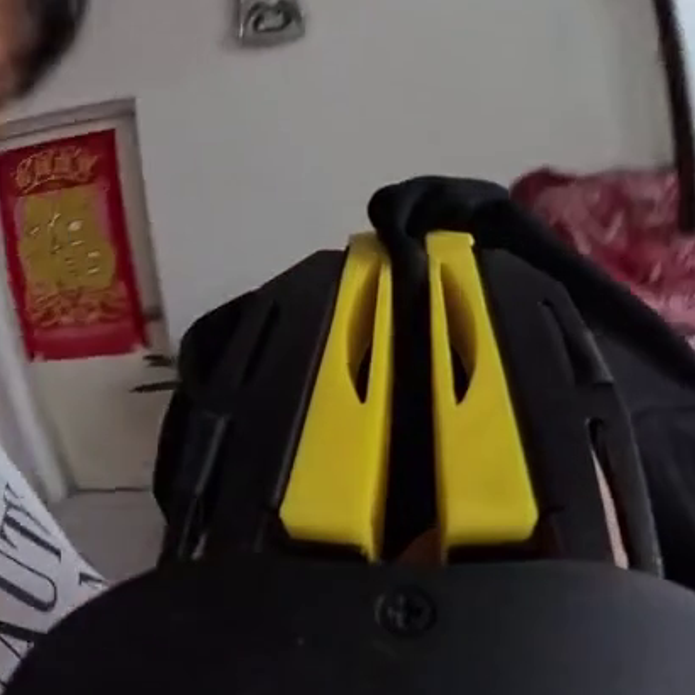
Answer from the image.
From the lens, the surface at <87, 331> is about 264 cm away.
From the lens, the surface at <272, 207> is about 230 cm away.
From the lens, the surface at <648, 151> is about 230 cm away.
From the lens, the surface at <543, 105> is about 221 cm away.
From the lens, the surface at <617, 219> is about 197 cm away.
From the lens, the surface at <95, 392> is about 276 cm away.
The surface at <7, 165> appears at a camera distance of 227 cm.
